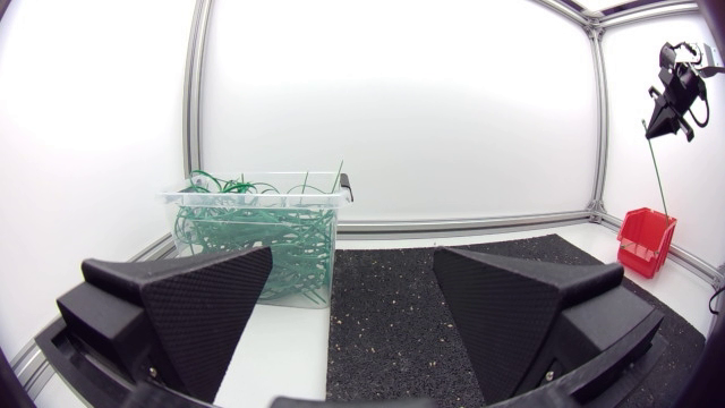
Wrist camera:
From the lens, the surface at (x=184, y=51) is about 47.9 cm away.
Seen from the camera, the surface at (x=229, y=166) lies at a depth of 60.6 cm.
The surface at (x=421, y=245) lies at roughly 56.4 cm from the camera.
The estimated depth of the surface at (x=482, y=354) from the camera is 6.4 cm.
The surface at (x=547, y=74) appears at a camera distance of 58.0 cm.
